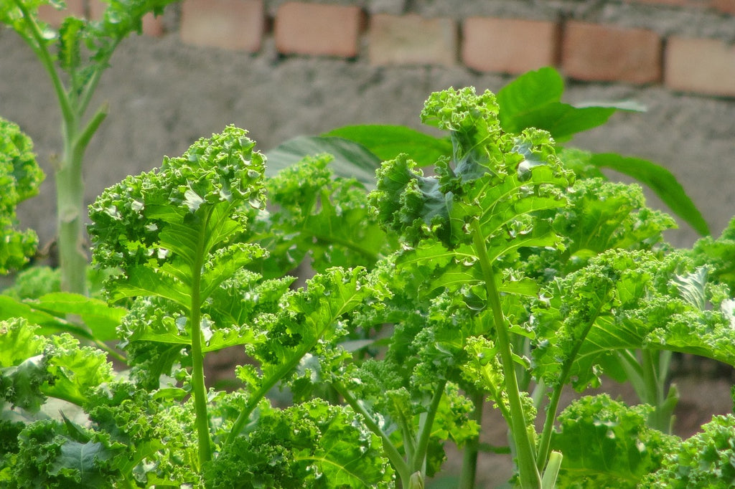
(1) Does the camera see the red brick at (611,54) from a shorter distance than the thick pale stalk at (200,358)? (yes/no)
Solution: no
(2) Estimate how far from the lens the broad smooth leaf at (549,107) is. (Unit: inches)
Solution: 64.2 inches or so.
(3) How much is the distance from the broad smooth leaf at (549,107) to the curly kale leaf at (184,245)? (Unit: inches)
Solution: Approximately 28.0 inches.
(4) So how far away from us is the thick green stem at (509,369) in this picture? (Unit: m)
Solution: That's 1.108 metres.
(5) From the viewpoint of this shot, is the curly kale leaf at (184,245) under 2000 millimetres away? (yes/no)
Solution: yes
